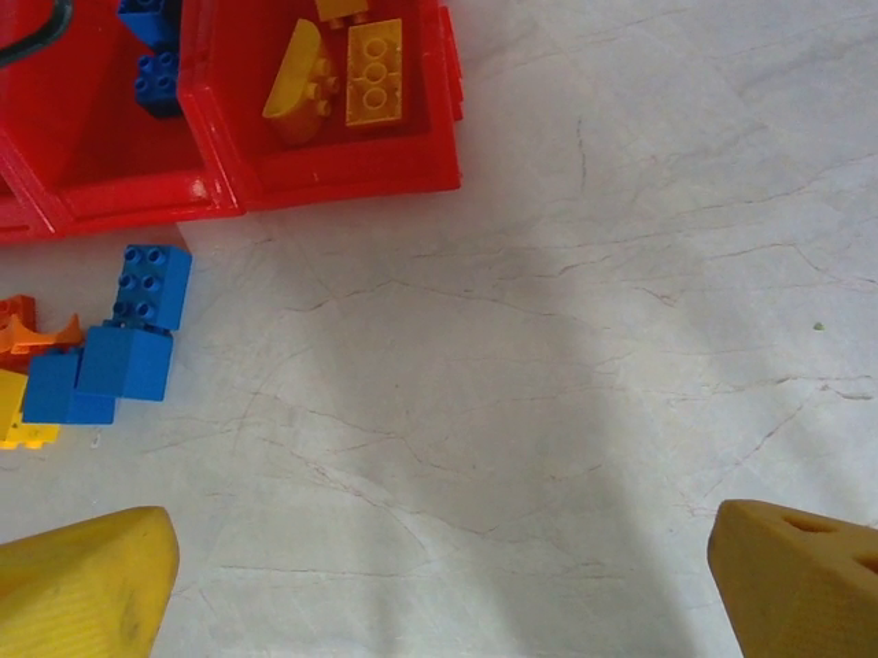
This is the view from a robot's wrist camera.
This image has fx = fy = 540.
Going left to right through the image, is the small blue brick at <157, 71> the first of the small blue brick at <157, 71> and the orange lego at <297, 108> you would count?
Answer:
yes
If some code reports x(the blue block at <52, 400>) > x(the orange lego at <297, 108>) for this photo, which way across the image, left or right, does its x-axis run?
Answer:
left
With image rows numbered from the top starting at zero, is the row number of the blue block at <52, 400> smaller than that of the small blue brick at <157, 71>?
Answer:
no
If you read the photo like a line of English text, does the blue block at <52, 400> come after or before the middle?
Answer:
before
